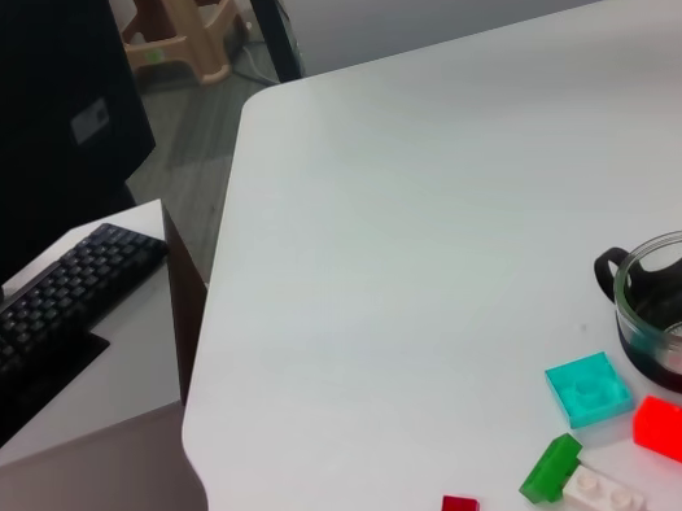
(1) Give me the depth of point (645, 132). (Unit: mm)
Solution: 528 mm.
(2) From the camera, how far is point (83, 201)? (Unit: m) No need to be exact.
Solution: About 0.84 m from the camera.
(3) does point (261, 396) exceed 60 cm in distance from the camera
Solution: no
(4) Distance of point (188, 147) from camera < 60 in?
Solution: no
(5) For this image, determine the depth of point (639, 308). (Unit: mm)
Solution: About 397 mm from the camera.
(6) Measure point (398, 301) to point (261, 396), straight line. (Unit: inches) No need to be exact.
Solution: About 4 in, straight-line.
